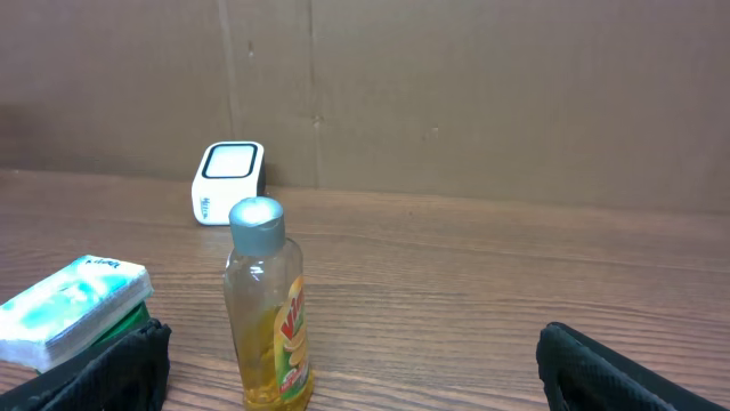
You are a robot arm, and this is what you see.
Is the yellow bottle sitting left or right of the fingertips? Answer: Left.
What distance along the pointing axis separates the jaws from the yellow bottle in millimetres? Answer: 105 millimeters.
